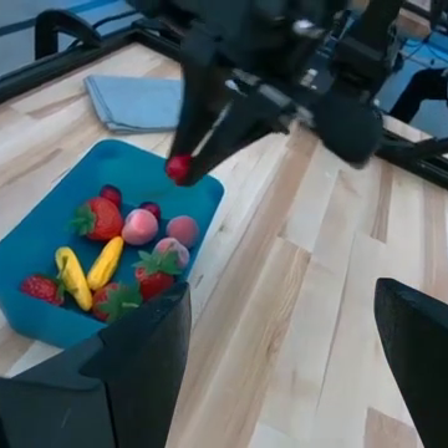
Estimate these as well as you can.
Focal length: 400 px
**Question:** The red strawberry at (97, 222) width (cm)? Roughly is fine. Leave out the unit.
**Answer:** 4

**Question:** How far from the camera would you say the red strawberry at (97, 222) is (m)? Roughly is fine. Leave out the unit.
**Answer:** 0.36

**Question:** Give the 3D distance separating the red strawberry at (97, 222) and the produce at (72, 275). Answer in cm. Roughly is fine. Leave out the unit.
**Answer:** 5

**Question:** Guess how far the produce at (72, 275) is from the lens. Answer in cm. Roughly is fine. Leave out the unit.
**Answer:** 33

